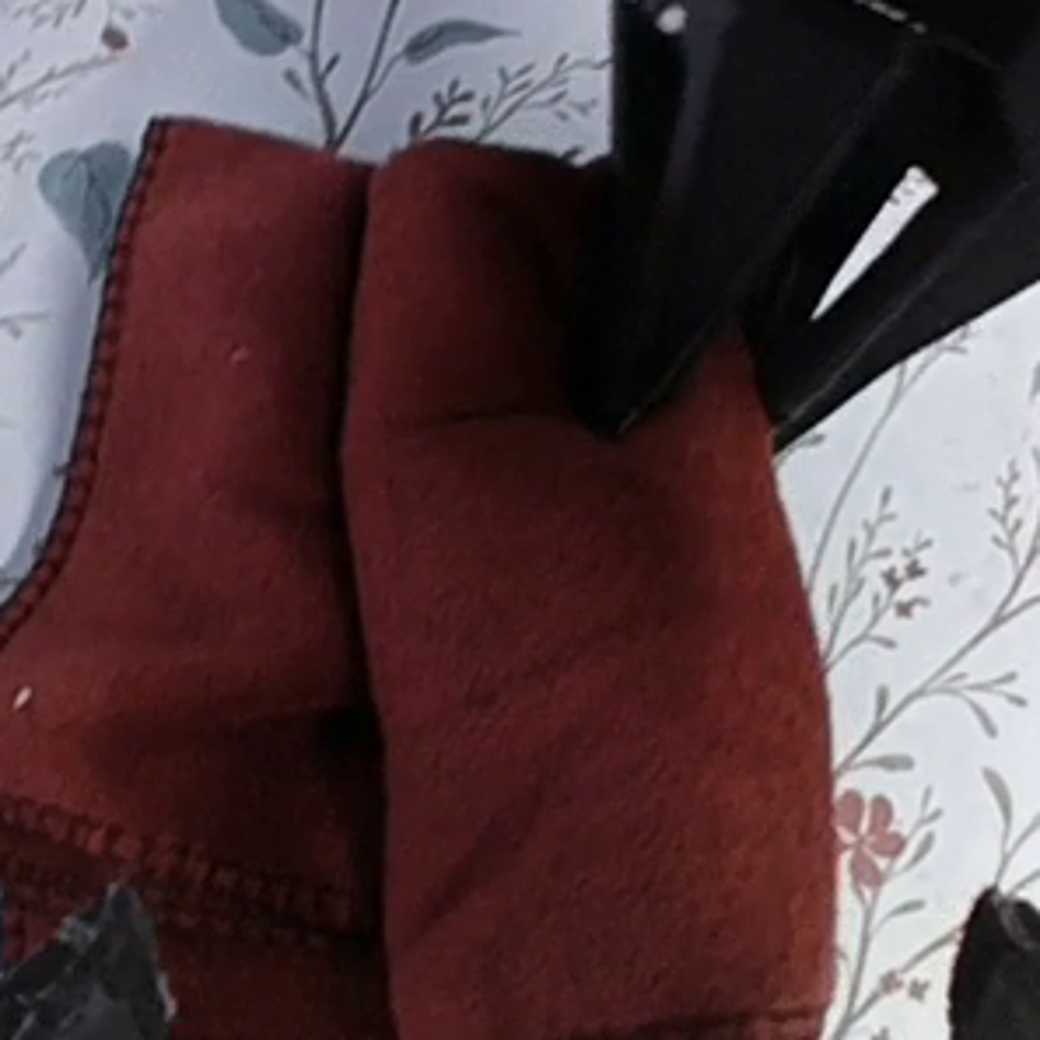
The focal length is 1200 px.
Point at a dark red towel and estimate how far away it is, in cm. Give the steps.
Position in the image: (583, 604)
Edge pixels: (373, 678), (812, 638)
Span in pixels = √((812 − 373)² + (678 − 638)²) = 441 px
Physical span ≈ 5.7 cm
Depth = focal length × physical span / span in pixels = 1200 × 5.7 / 441 = 15.5 cm
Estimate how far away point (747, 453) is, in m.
0.163
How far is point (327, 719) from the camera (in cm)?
15.9
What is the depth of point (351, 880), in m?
0.149
